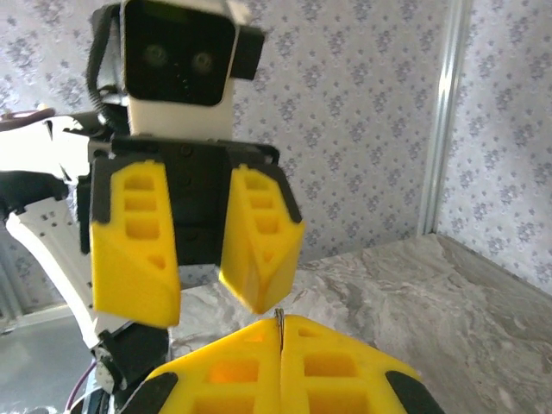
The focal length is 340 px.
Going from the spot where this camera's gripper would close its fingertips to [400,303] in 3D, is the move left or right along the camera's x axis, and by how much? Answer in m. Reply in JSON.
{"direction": "right", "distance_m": 0.244}

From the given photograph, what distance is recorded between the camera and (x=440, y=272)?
754 millimetres

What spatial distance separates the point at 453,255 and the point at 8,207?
2.846 ft

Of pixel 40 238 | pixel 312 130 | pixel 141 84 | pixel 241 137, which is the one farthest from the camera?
pixel 312 130

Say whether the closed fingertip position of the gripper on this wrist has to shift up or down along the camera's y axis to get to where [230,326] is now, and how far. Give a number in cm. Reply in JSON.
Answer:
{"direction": "down", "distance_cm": 18.8}

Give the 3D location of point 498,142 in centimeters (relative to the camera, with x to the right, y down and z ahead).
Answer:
(48.8, -14.2, 73.4)

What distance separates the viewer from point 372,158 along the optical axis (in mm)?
840

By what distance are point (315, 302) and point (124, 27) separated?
625 millimetres

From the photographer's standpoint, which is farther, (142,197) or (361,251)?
(361,251)

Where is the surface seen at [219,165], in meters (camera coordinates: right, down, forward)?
(-0.028, -0.021, 0.166)

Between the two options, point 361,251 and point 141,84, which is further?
point 361,251

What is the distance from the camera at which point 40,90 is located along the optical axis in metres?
0.574

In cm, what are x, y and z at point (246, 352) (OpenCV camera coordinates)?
(-0.7, 3.1, 7.2)

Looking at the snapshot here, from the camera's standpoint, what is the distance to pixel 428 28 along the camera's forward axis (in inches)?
29.93

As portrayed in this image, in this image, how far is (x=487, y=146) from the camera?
0.762 m

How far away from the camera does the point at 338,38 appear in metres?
0.705

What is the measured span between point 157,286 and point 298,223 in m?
0.060

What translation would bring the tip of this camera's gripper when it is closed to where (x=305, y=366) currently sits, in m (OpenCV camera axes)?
(0.005, -0.002, -0.023)

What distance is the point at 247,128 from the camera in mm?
712

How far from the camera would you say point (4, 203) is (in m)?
0.404

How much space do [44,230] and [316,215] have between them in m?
0.582

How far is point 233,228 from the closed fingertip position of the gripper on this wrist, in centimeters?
6.3

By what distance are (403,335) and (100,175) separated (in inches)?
23.38

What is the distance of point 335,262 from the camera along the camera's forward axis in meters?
0.810

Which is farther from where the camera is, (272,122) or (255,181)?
(272,122)

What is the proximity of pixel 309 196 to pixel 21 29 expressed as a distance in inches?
24.43

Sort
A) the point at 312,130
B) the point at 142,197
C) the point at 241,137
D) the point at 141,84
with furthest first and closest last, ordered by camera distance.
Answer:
the point at 312,130 > the point at 241,137 > the point at 141,84 > the point at 142,197
